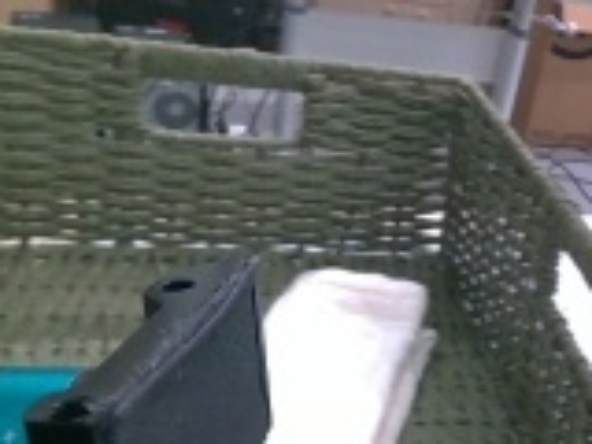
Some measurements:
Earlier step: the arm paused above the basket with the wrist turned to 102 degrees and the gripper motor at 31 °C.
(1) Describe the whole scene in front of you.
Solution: My camera is looking into a green woven basket with a cut-out handle hole in its far side. A folded white cloth lies inside, partly behind a black gripper part, and something teal shows at the lower left. Beyond the basket there is a blurry background with a cardboard box at the right.
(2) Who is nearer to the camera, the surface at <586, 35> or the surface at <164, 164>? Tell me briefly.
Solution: The surface at <164, 164> is closest.
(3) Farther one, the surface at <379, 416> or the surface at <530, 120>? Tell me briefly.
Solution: The surface at <530, 120>, it's more distant.
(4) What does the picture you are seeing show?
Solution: It shows a folded white cloth inside a green woven basket, with a black gripper part in the foreground.
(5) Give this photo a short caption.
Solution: White cloth in a green woven basket
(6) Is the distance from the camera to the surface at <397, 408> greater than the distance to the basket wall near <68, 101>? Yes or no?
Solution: No.
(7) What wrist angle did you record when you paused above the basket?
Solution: 102 degrees
